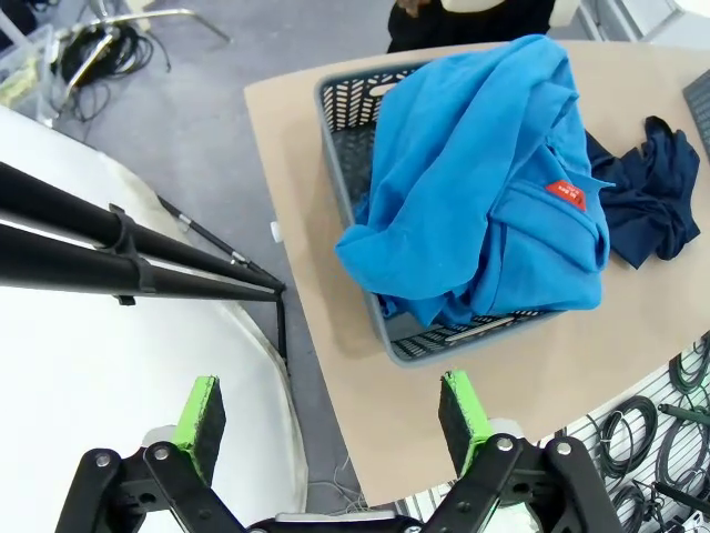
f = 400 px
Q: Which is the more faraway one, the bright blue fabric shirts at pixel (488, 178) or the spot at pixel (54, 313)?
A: I think the spot at pixel (54, 313).
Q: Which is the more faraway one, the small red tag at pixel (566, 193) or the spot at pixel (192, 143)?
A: I think the spot at pixel (192, 143).
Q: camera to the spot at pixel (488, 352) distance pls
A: Roughly 50.5 centimetres.
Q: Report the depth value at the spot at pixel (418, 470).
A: 48.5 centimetres, roughly.
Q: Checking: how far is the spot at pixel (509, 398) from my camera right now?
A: It's about 50.3 centimetres away.
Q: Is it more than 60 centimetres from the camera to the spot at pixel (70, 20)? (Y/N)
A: Y
